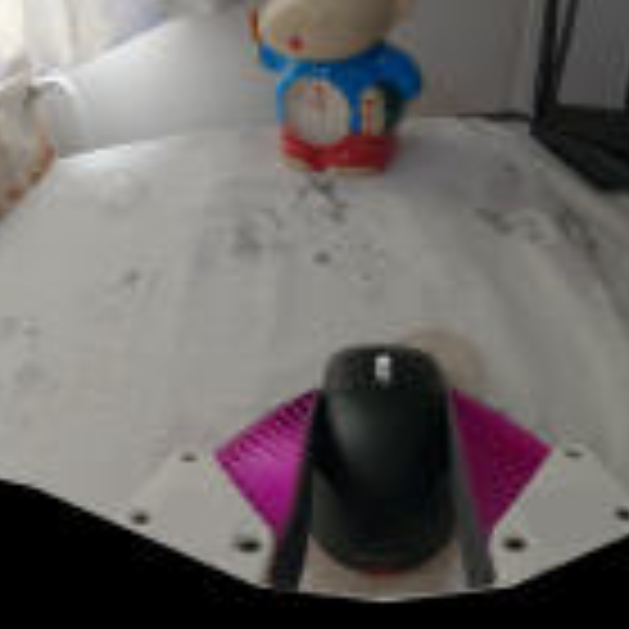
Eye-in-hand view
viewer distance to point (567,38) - 29.1 cm
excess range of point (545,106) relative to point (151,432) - 12.5 cm
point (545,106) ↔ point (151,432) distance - 47.5 cm
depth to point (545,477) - 8.5 cm
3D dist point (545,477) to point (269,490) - 7.2 cm
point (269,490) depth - 9.7 cm
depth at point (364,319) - 24.9 cm
